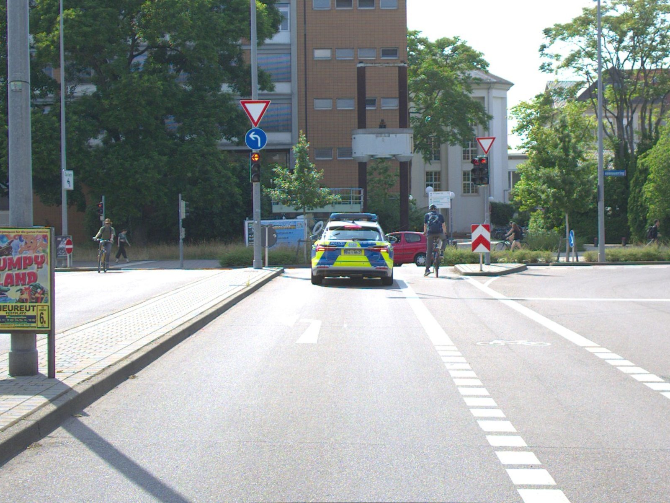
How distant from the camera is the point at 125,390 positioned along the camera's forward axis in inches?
493

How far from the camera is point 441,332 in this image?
63.9 feet

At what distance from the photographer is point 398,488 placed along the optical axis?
8441 millimetres

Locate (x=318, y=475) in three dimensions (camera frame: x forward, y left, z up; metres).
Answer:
(8.67, 0.10, -1.34)

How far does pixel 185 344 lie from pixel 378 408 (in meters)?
5.26

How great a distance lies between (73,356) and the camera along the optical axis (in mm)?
14289

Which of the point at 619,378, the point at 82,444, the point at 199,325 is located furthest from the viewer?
the point at 199,325

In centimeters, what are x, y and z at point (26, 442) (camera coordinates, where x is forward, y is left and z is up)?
(911, 195, -120)

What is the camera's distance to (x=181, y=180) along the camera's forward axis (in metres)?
78.0

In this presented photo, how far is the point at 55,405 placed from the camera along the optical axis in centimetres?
1051

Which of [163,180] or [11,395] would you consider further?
[163,180]

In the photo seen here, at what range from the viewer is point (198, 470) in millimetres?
8845

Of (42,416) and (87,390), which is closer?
(42,416)

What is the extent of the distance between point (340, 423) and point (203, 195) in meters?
67.9

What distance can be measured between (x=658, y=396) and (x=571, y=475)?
4.37m

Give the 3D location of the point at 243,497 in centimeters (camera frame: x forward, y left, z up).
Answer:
(801, 51, -136)

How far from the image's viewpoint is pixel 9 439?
9168 millimetres

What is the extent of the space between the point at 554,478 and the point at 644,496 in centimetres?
72

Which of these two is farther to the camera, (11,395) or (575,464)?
(11,395)

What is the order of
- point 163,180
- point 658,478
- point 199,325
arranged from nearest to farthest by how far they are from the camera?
point 658,478 < point 199,325 < point 163,180

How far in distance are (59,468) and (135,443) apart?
103 cm

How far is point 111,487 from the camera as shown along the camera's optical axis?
27.0 ft

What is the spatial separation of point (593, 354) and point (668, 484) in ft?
26.2
